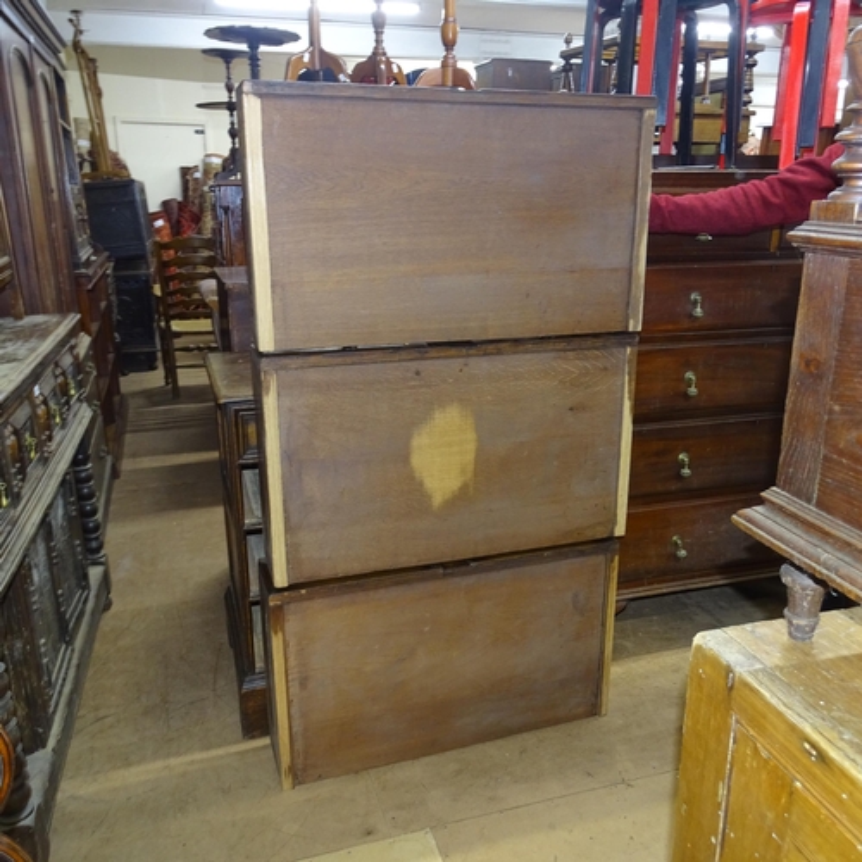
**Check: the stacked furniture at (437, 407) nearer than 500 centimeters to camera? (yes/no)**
yes

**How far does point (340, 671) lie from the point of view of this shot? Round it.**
approximately 286 centimeters

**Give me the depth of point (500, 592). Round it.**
approximately 294 centimeters

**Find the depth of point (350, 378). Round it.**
approximately 266 centimeters

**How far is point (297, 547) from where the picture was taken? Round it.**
approximately 273 centimeters

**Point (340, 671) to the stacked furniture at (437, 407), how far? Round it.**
approximately 66 centimeters

